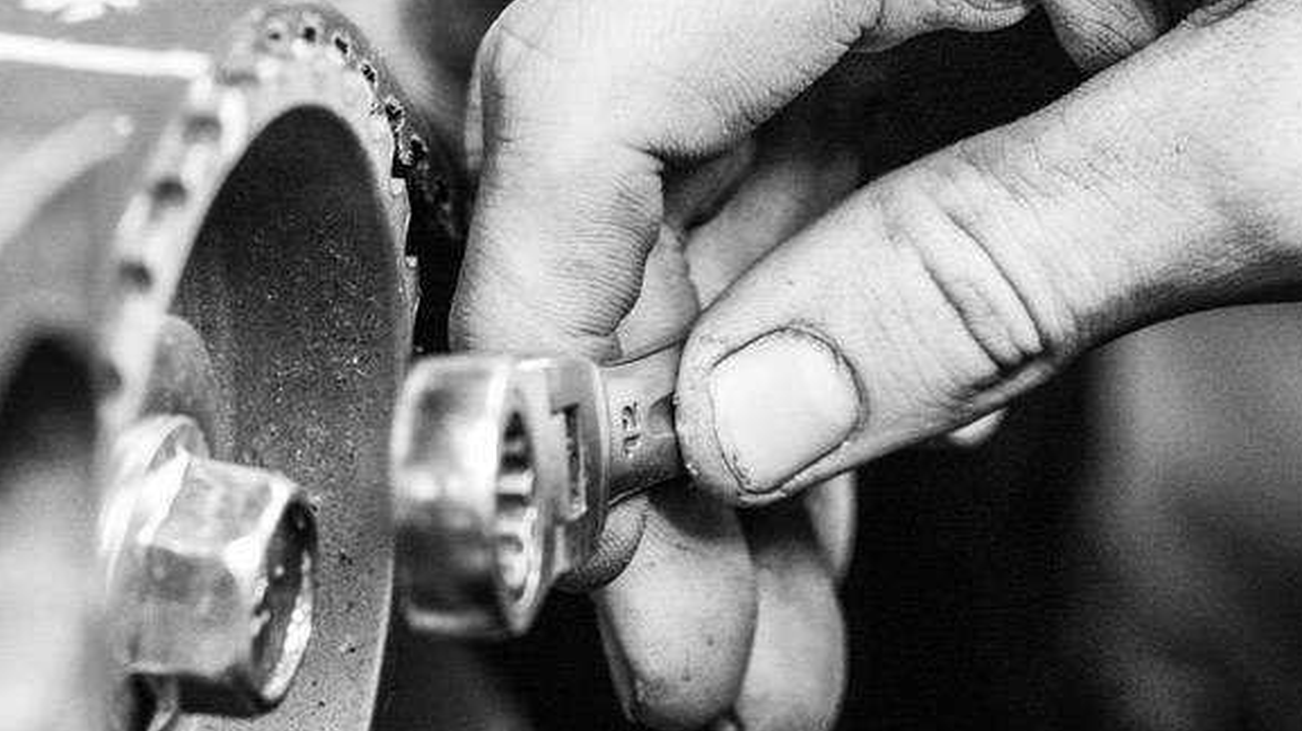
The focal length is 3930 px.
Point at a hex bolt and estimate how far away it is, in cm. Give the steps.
Position in the image: (206, 571)
Endpoints: (154, 418), (256, 716)
Span in the image = √((256 - 154)² + (716 - 418)²) = 315 px
Actual span ≈ 2.7 cm
Distance = focal length × actual span / span in the image = 3930 × 2.7 / 315 = 33.7 cm
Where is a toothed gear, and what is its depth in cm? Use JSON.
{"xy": [152, 371], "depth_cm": 34.8}
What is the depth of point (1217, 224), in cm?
37.5
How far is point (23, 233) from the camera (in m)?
0.301
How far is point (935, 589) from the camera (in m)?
0.579
